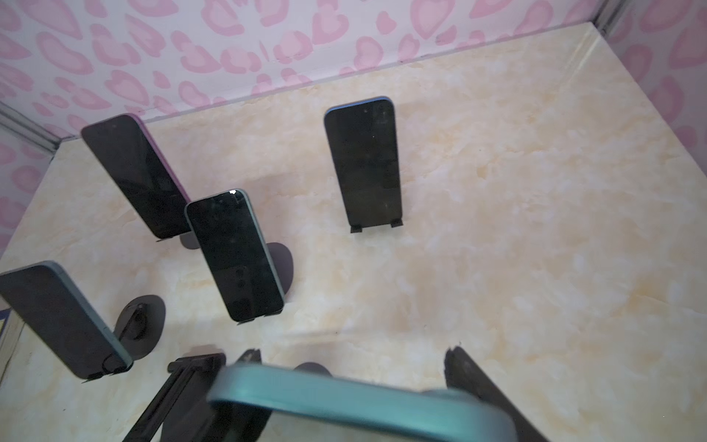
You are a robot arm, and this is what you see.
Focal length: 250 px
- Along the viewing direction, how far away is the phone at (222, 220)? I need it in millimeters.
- 275 mm.
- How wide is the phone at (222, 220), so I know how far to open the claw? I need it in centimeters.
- 7.2 cm.
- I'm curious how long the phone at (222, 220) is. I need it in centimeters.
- 14.4 cm.
